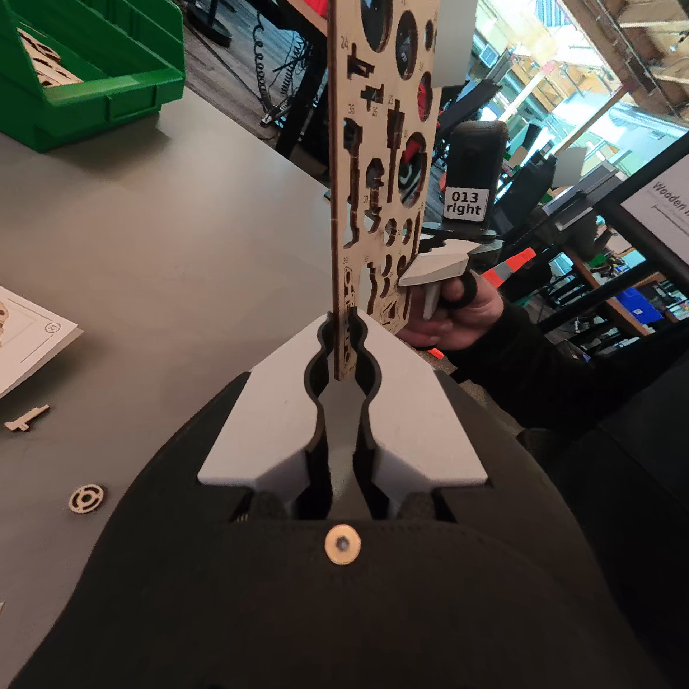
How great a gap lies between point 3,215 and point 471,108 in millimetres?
2061

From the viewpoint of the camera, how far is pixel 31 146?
0.234 m

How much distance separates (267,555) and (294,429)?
30 millimetres

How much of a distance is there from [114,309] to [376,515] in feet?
0.814

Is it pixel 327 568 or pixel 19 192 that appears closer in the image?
pixel 327 568

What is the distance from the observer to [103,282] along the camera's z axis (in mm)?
211

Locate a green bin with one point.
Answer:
(93, 75)

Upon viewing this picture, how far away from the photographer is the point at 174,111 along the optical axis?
0.381 m

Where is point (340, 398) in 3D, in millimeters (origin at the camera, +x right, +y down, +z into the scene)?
(-4, 51, 271)

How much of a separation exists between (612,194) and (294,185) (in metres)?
0.497

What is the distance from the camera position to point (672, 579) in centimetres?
13.8

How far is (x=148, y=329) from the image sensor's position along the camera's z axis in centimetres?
21.0

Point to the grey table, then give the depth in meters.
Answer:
(168, 242), 0.261 meters

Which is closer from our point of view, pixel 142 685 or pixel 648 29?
pixel 142 685

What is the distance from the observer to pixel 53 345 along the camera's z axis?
0.509ft

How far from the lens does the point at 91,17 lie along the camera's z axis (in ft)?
1.012

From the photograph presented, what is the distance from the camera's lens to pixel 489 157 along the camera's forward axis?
24.3cm

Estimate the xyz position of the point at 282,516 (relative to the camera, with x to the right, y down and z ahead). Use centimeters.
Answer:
(-1.2, 3.4, 5.6)

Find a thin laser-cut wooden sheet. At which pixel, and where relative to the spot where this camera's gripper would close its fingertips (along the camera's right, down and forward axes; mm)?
[376,149], offset (13, -65, -33)

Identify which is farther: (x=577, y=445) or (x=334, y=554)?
(x=577, y=445)

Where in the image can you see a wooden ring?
(87,498)
